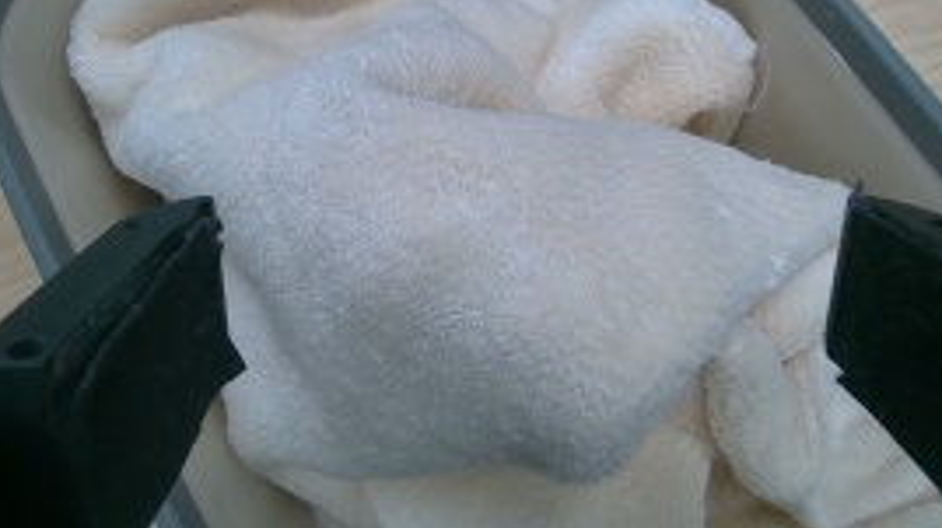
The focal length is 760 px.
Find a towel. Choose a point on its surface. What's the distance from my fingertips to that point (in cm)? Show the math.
Where the fingertips would meet: pixel (513, 243), depth ≈ 11.4 cm
Towel: pixel (558, 424), depth ≈ 13.0 cm
Forward = object depth − fingertip depth = 13.0 − 11.4 = 1.6 cm
Right of the fingertips ≈ 0.9 cm
Down from the fingertips ≈ 3.2 cm
Total distance = √(forward² + right² + down²) = √(1.6² + 0.9² + 3.2²) = 3.7 cm
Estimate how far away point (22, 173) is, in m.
0.18
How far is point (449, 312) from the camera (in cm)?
13.5
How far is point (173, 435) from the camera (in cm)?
8.4
